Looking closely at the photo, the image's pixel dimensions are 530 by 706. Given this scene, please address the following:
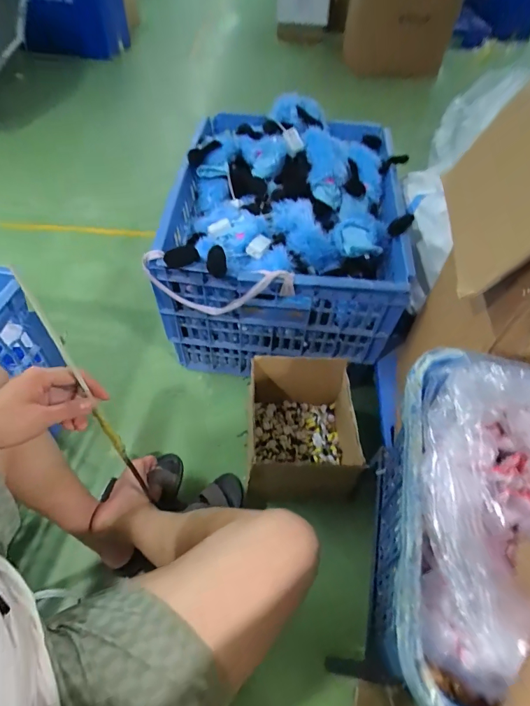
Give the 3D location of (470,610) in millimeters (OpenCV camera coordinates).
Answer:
(194, 242, 364)

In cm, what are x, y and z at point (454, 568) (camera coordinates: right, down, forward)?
(18.5, 21.0, 37.6)

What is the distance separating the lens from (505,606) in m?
0.366

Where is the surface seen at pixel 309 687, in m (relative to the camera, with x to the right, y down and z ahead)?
(0.088, 0.663, 0.767)

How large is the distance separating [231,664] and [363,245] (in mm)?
905

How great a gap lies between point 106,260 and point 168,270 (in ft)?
2.443

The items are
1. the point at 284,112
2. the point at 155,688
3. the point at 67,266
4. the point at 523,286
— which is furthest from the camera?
the point at 67,266

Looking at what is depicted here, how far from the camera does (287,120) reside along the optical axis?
1.296m

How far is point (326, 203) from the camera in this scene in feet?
3.907

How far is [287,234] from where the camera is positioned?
105.4cm

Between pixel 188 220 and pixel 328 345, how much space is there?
559mm

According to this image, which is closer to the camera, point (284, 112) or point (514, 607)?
point (514, 607)

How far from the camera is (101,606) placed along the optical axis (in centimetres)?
41.3

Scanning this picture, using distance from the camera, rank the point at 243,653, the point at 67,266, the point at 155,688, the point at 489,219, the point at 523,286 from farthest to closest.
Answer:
1. the point at 67,266
2. the point at 489,219
3. the point at 523,286
4. the point at 243,653
5. the point at 155,688

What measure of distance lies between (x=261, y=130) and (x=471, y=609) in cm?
132.1

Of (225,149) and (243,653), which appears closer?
(243,653)

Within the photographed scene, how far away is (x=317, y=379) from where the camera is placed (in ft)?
3.480

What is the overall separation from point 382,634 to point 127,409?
0.829m

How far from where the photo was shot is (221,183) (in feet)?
3.781

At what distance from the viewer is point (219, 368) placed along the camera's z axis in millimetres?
1249

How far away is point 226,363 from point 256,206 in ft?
1.601

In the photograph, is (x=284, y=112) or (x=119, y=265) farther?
(x=119, y=265)

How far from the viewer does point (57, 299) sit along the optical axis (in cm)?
142.3
